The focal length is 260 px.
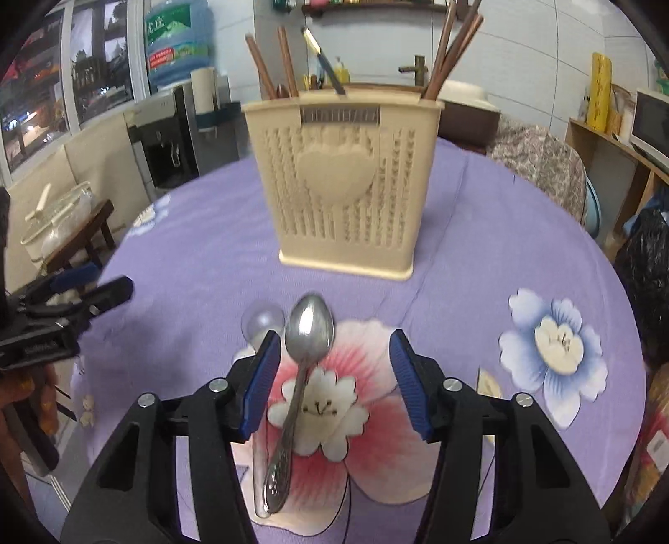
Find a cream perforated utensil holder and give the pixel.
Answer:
[343, 184]

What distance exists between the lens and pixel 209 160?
0.86m

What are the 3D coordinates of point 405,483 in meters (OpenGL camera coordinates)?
(0.042, -0.128, -0.110)

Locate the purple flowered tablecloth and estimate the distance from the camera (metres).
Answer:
(460,260), 0.250 metres

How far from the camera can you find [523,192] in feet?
1.20

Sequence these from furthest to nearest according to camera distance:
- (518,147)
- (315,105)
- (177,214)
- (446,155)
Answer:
(518,147) → (446,155) → (177,214) → (315,105)

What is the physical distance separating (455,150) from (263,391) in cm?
60.0

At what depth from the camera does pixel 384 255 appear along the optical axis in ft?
0.73

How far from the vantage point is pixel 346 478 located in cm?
11.7

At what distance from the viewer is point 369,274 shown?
238 millimetres

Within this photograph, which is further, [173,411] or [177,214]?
[177,214]

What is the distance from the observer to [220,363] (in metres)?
0.18

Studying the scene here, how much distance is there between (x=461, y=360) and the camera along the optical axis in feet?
0.56

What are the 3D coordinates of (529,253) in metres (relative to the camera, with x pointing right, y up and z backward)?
(0.240, 0.020, -0.250)

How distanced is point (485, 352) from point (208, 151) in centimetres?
104.1

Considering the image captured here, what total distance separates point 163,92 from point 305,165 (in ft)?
2.95

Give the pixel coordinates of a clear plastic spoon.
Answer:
(264, 321)

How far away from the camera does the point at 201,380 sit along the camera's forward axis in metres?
0.17

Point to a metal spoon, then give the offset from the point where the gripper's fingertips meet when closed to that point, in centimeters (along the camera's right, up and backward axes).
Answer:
[308,335], offset (-2.0, -1.0, -5.0)

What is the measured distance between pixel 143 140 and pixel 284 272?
1.05 m

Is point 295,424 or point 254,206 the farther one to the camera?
point 254,206
